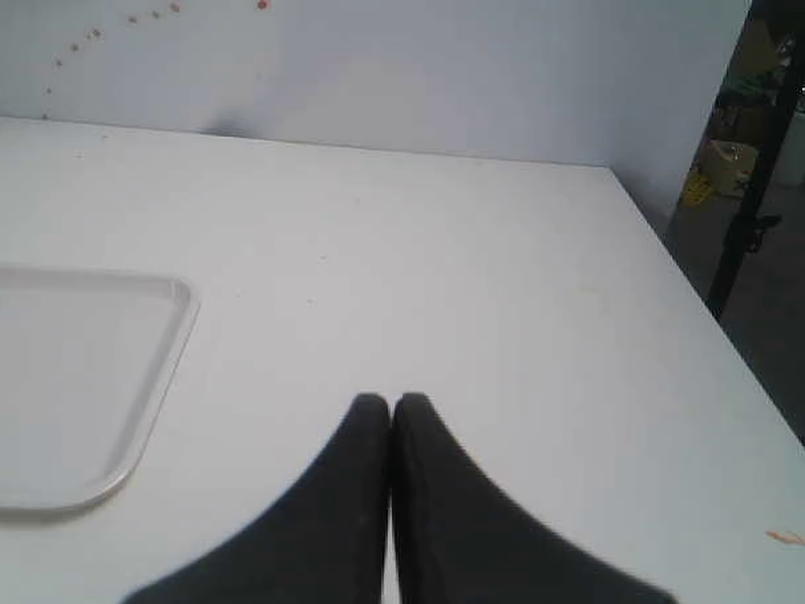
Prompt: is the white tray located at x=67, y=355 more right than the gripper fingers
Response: no

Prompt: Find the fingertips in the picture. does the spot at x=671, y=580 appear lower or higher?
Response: lower

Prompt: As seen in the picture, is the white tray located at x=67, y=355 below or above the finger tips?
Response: above

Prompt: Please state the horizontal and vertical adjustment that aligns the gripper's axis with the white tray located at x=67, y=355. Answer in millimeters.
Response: left 186 and down 100

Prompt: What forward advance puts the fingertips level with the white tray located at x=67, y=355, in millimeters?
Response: 258

